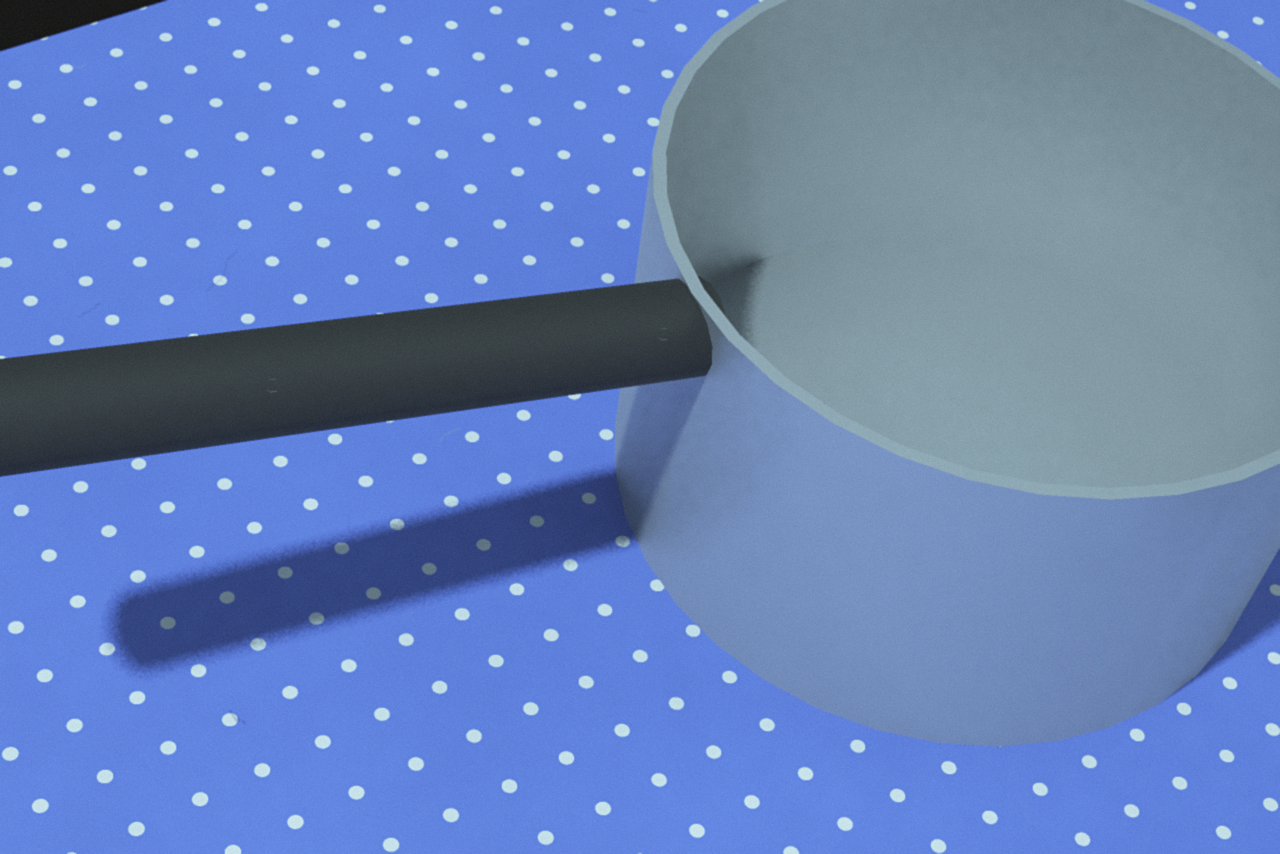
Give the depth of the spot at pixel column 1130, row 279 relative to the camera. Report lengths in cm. 65.2
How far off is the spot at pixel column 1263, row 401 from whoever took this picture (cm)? 61.6
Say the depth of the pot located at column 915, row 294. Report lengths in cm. 65.5
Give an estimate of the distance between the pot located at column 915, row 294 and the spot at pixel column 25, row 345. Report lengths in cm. 23.2
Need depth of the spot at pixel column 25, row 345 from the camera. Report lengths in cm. 61.0
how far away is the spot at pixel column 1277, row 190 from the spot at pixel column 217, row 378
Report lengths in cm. 27.6
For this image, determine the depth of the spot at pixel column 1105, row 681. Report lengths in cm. 55.5
